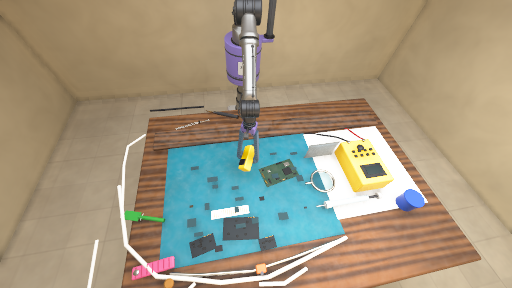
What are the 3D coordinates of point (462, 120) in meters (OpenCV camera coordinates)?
(2.306, -0.262, 2.222)

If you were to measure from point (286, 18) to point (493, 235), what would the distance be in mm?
3056

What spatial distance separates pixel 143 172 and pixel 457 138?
10.560ft

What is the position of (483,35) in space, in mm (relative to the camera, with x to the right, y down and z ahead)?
(2249, -1072, 1966)

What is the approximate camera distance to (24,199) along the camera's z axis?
5.993 ft

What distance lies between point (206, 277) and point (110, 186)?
1.598 meters

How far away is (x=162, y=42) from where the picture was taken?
225.6cm

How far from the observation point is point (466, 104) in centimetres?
216.8

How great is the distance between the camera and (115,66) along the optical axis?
7.791 ft

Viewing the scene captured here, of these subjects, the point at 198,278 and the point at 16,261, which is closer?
the point at 198,278

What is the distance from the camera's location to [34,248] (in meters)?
1.650

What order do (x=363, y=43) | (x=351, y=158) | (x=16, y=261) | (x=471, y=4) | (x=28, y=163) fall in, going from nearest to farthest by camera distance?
(x=351, y=158)
(x=16, y=261)
(x=28, y=163)
(x=471, y=4)
(x=363, y=43)

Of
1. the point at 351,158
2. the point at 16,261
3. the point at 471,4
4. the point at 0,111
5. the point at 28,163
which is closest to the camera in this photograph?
the point at 351,158

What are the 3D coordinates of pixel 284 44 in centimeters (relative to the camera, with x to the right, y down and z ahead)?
(36.5, -127.3, 254.5)

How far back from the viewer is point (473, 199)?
213.1 cm

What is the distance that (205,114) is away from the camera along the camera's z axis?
5.319 ft

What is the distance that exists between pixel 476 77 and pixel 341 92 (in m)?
1.398

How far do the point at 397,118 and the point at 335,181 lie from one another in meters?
2.164

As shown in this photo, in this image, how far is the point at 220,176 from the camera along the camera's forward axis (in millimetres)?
1299

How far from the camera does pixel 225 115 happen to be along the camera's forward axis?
1.605 m

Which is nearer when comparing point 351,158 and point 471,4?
point 351,158

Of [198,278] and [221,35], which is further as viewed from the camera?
[221,35]

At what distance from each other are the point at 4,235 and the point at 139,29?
7.174ft
